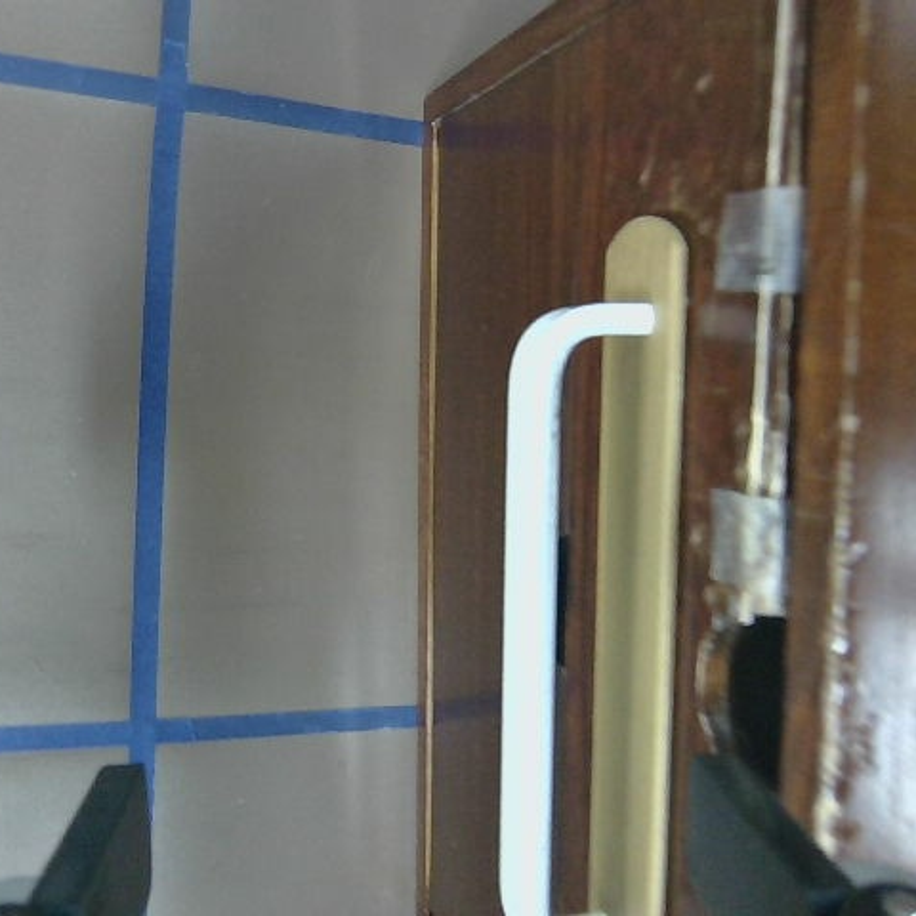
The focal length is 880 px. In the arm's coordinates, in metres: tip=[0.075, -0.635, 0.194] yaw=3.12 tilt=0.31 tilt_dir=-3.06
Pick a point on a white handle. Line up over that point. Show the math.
White handle: at (539, 361)
Spot straight below the gripper: (228, 571)
Error right in the image ≈ 0.046 m
Error up in the image ≈ 0.076 m
Image right, in the arm's axes = (cos(yaw), sin(yaw)) = (cos(3.12), sin(3.12)) = (-1.000, 0.022)
Image up, in the arm's axes = (-sin(yaw), cos(yaw)) = (-0.022, -1.000)
Move = error right × image right + error up × image up = 0.046 × (-1.000, 0.022) + 0.076 × (-0.022, -1.000) = (-0.048, -0.075) m
Target = tip + move = (0.075, -0.635) + (-0.048, -0.075) = (0.027, -0.710) m
Length of the move = √((-0.048)² + (-0.075)²) = 0.089 m
Lined up before the move (within 0.02 m)? 0.089 ≥ 0.02, so no
